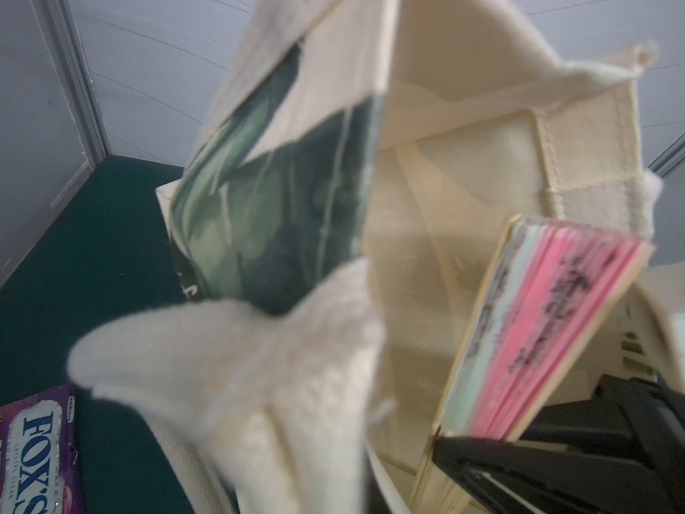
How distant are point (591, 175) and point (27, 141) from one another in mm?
617

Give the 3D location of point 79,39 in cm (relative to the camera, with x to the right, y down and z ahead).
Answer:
(-40.9, -31.6, 41.4)

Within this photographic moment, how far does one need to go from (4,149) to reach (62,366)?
27.9 cm

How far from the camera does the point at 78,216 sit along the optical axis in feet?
1.399

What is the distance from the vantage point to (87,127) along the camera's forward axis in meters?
0.481

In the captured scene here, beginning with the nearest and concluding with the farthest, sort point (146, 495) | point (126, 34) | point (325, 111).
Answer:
point (325, 111), point (146, 495), point (126, 34)

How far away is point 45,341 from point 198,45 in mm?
439

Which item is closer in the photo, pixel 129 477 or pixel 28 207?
pixel 129 477

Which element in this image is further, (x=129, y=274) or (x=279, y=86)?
(x=129, y=274)

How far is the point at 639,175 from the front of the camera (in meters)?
0.120

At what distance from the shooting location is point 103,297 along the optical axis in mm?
362

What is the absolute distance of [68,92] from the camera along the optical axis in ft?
1.429

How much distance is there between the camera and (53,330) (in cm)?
32.3

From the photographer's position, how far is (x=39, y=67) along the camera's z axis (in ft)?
1.248

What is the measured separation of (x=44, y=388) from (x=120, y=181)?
13.37 inches

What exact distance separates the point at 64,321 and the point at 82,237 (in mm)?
136

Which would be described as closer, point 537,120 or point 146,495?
point 537,120

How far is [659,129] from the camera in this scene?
0.632 meters

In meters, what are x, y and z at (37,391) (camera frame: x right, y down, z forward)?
(-0.317, 0.131, 0.285)

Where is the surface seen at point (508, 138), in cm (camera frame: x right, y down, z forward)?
(7.8, -5.3, 13.9)

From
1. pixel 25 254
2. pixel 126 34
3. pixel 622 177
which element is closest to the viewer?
pixel 622 177

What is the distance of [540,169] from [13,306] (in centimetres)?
53.4

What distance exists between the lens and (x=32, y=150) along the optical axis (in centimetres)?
38.6
